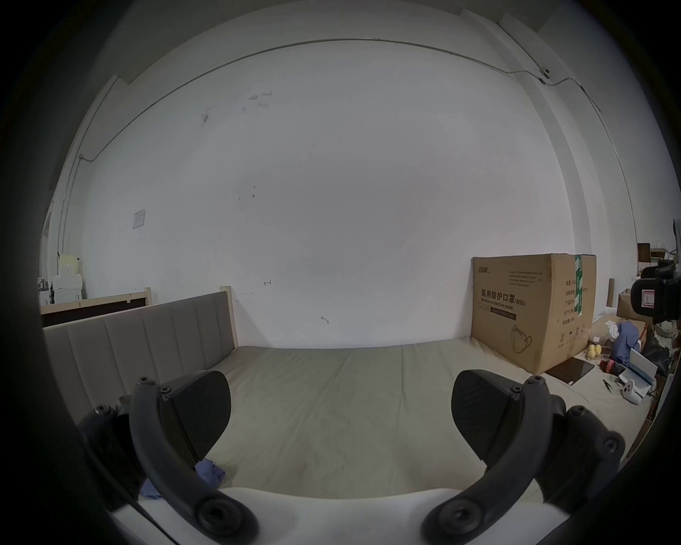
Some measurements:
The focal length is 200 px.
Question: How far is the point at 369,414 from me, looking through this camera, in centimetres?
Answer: It's roughly 52.6 cm from the lens.

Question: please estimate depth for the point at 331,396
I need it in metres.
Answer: Somewhere near 0.645 m.

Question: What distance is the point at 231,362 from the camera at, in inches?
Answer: Somewhere near 35.2 in.

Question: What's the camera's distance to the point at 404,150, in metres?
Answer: 1.068 m or so.

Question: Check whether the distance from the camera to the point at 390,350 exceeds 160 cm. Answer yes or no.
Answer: No

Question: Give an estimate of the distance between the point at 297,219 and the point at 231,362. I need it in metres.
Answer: Approximately 0.878 m.

